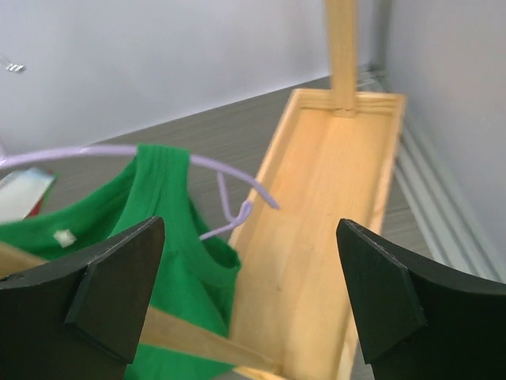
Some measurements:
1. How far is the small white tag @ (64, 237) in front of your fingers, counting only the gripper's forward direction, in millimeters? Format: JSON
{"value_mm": 59}
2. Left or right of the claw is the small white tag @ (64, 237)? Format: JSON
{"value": "left"}
